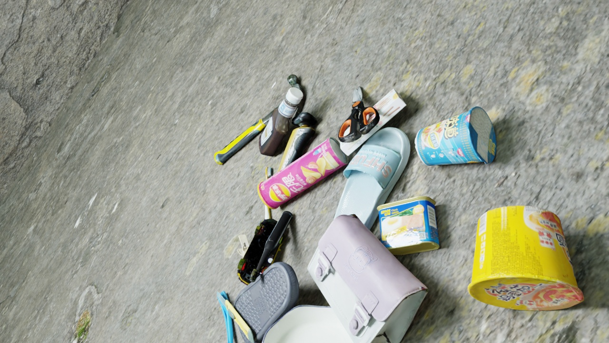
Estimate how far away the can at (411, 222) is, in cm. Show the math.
Edges: (379, 229), (436, 222)
Real span parallel to the image plane ≈ 10.1 cm
Span in pixels = √((436 − 379)² + (229 − 222)²) = 57 px
Focal length ≈ 440 px
Depth = focal length × real span / span in pixels = 440 × 10.1 / 57 = 78.0 cm
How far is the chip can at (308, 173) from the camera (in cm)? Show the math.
Edges: (260, 198), (340, 148)
Real span parallel to the image plane ≈ 21.0 cm
Span in pixels = √((340 − 260)² + (198 − 148)²) = 94 px
Depth = focal length × real span / span in pixels = 440 × 21.0 / 94 = 98.3 cm
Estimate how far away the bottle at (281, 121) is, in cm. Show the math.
Edges: (298, 88), (262, 154)
Real span parallel to the image plane ≈ 18.2 cm
Span in pixels = √((298 − 262)² + (154 − 88)²) = 75 px
Depth = focal length × real span / span in pixels = 440 × 18.2 / 75 = 106.8 cm
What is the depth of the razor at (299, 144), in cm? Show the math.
Edges: (302, 112), (284, 168)
Real span parallel to the image plane ≈ 14.0 cm
Span in pixels = √((302 − 284)² + (168 − 112)²) = 59 px
Depth = focal length × real span / span in pixels = 440 × 14.0 / 59 = 104.4 cm
